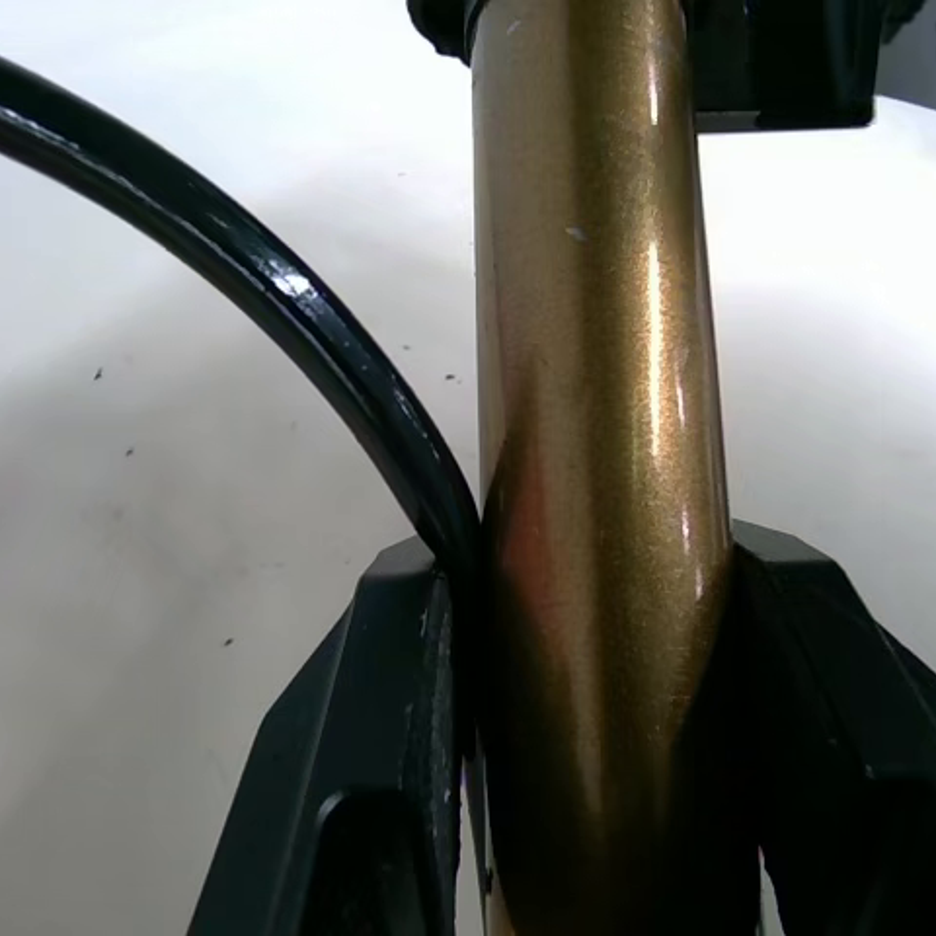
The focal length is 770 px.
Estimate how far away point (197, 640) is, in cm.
14.4
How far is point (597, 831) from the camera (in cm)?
7.0
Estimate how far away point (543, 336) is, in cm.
8.1
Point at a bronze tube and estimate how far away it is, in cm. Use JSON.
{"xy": [605, 492], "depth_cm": 7.5}
